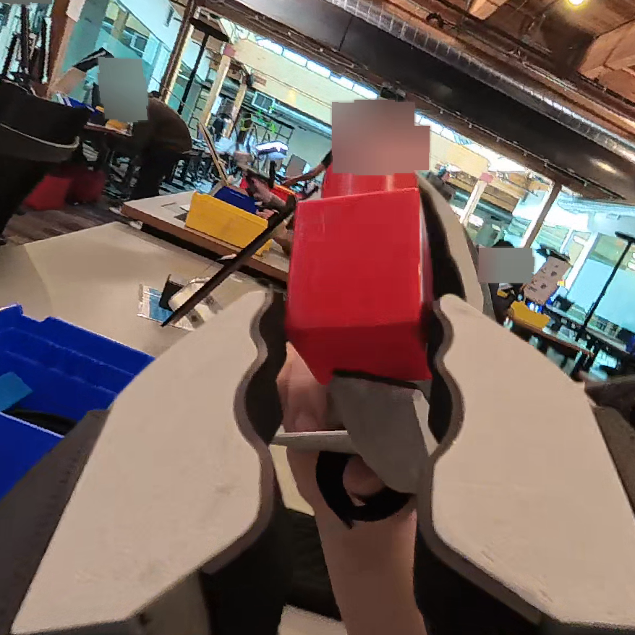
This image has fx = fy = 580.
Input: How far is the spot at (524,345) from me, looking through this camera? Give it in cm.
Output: 10.6 centimetres.
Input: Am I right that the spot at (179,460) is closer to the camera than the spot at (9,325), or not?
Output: Yes.
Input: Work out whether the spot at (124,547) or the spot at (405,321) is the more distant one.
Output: The spot at (405,321).
